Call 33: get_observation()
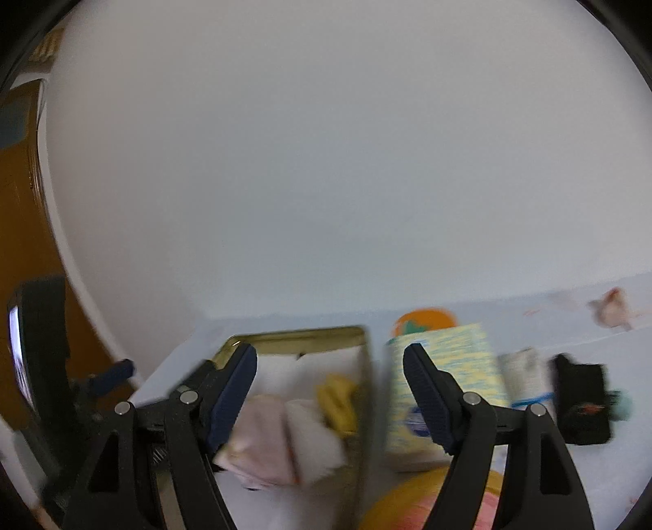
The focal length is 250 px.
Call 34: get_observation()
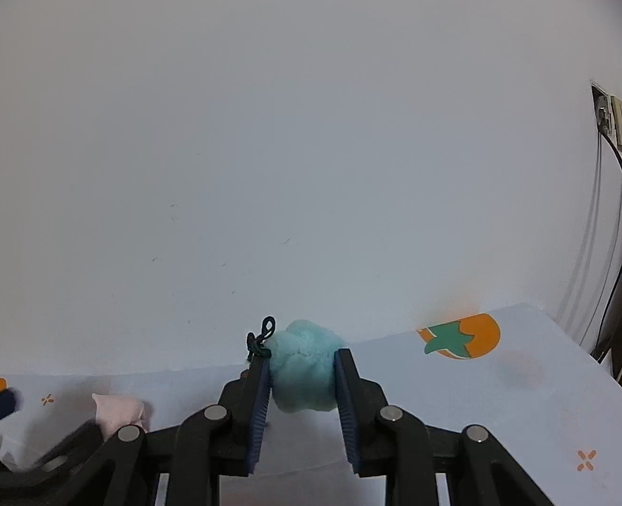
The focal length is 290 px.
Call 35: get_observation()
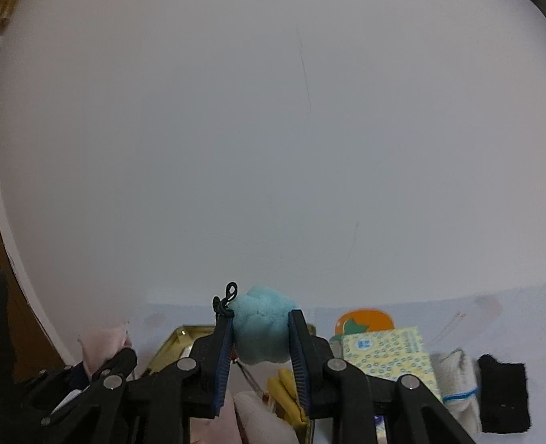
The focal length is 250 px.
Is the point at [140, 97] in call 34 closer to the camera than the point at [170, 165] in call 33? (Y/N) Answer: Y
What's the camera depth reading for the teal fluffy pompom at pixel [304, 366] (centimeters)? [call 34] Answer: 10.5 cm
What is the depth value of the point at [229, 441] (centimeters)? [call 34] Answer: 6.5 cm
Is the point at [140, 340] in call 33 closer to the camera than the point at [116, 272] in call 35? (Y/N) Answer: N
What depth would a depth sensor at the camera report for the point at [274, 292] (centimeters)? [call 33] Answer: 37.8 cm
